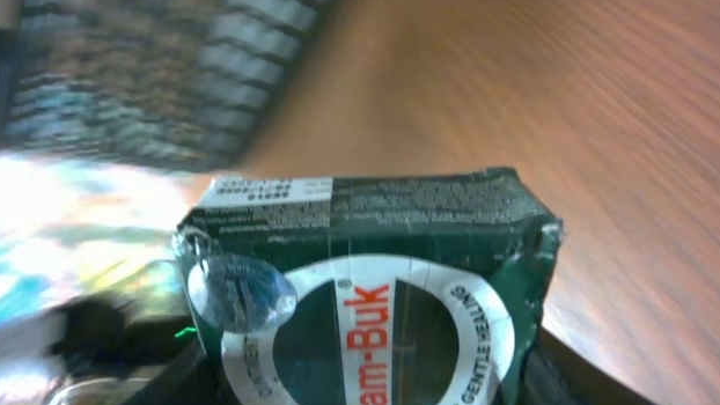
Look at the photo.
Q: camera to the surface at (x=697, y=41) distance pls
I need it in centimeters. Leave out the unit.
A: 17.7
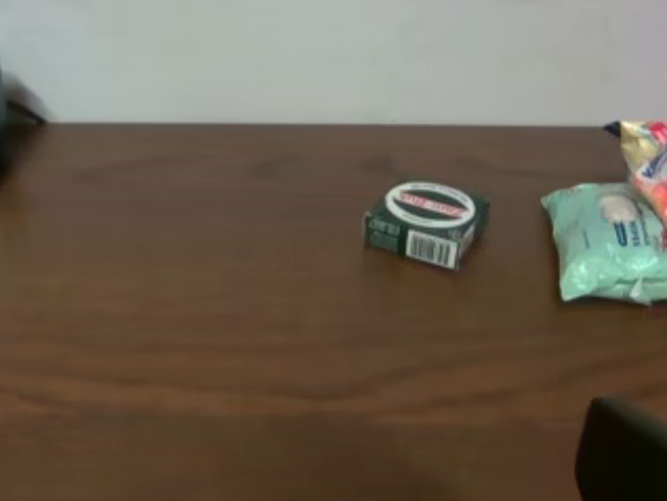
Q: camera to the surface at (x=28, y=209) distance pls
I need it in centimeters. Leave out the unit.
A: 46.7
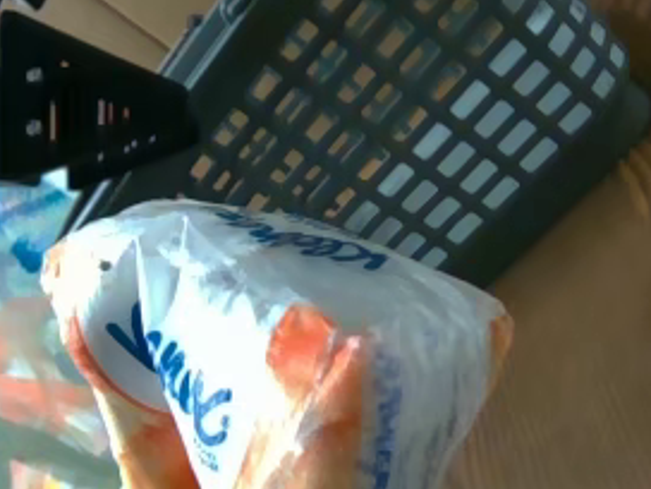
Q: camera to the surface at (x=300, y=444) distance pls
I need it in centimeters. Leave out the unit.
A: 6.6
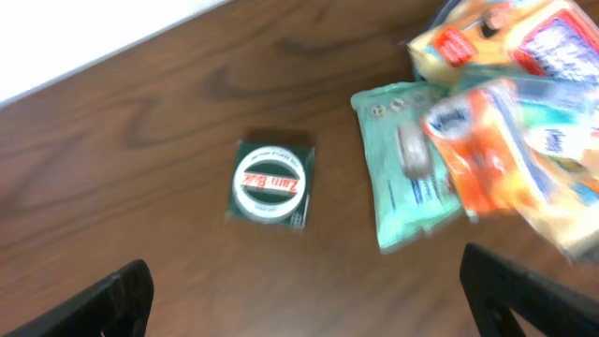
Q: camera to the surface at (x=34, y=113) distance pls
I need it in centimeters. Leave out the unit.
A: 30.2
